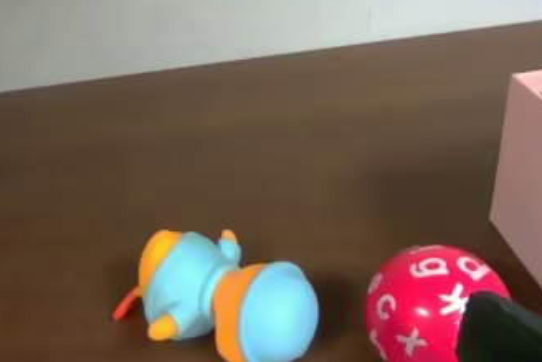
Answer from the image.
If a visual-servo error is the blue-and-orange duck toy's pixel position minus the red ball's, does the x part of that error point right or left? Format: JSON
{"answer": "left"}

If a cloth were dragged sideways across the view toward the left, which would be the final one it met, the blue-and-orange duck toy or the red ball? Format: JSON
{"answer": "the blue-and-orange duck toy"}

